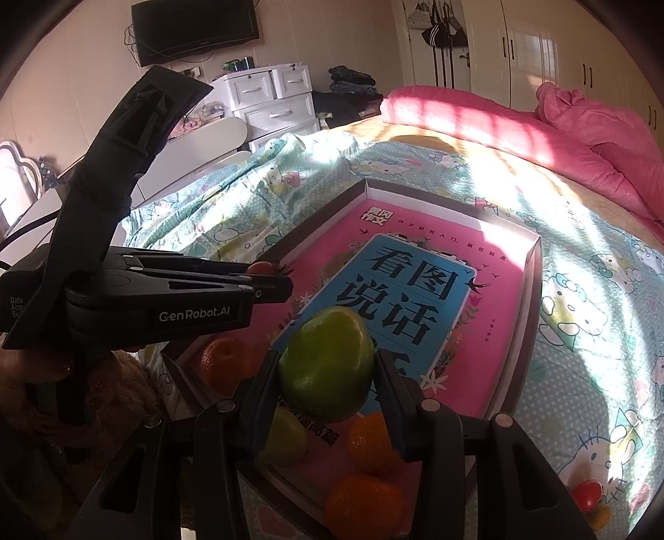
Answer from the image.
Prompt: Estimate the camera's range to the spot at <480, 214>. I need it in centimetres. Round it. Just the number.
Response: 23

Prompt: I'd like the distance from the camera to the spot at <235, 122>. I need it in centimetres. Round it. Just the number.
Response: 95

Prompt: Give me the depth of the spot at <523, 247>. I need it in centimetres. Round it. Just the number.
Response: 20

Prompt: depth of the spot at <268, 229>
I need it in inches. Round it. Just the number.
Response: 12

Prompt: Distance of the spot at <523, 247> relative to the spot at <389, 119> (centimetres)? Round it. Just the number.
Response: 69

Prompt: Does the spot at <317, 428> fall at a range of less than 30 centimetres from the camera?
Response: Yes.

